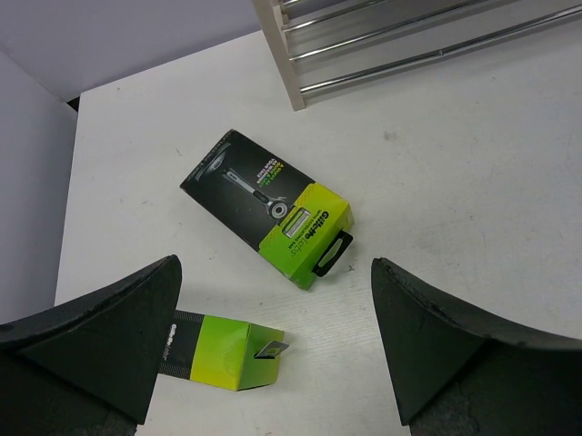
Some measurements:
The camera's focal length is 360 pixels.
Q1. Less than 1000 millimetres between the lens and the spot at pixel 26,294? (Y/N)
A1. Y

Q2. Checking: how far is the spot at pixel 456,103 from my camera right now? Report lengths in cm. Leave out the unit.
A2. 42.6

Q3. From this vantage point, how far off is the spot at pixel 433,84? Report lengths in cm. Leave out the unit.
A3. 44.4

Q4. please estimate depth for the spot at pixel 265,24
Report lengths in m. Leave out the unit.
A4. 0.363

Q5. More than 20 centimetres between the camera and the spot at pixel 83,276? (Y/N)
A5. Y

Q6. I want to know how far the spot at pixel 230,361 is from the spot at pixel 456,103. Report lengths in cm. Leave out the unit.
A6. 38.2

